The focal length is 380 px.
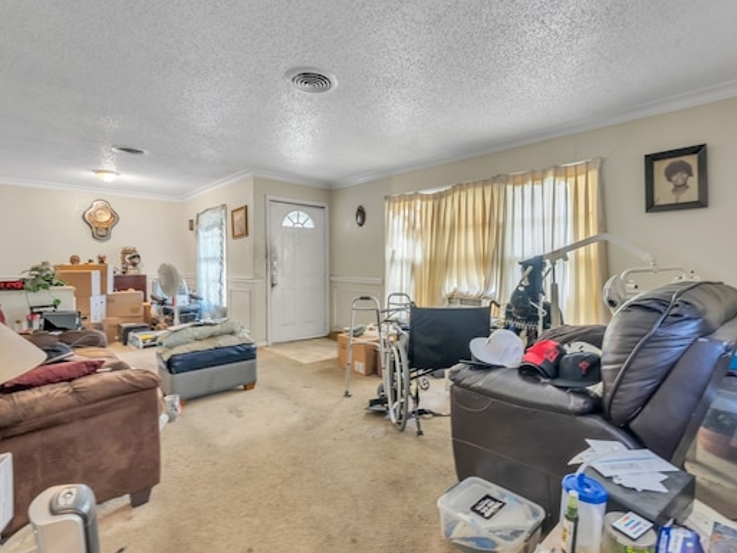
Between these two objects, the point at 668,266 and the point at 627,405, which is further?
the point at 668,266

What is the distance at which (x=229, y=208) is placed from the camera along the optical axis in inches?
229

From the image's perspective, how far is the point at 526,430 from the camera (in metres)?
1.47

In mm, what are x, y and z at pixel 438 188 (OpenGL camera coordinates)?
(855, 1053, -4519)

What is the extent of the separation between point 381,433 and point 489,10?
2.59 metres

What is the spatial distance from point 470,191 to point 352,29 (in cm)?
245

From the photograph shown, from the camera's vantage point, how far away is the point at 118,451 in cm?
190

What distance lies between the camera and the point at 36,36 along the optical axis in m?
2.14

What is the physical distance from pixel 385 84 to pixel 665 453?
8.19 feet

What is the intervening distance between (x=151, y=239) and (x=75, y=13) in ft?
18.8

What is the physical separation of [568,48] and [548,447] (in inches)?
83.3

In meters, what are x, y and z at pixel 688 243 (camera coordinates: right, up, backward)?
(2.39, 0.25, -2.72)

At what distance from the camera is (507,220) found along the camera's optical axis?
379 cm

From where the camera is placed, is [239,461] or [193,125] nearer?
[239,461]

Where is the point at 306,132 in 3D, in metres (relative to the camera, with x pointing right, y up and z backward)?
(-0.57, 1.36, -3.62)

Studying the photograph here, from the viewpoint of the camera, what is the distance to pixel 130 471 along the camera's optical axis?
6.35 feet

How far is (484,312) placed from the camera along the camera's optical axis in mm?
2773

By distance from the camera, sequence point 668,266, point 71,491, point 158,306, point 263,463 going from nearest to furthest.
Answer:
point 71,491
point 263,463
point 668,266
point 158,306

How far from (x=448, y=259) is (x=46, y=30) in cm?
360

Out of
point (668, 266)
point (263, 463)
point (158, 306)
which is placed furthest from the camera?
point (158, 306)

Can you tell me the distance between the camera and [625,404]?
126cm

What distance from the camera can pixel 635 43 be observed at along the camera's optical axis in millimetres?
2046

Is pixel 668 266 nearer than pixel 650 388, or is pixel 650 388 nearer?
pixel 650 388
